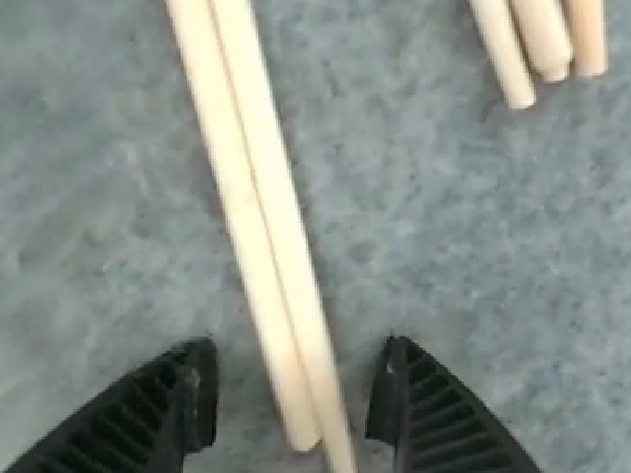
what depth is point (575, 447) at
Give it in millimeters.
150 millimeters
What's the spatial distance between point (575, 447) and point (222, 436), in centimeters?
7.5 centimeters
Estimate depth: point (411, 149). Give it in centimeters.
12.1 centimeters
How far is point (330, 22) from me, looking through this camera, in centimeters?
11.1 centimeters
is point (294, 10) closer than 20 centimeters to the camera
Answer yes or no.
Yes
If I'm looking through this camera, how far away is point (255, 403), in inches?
5.0 inches
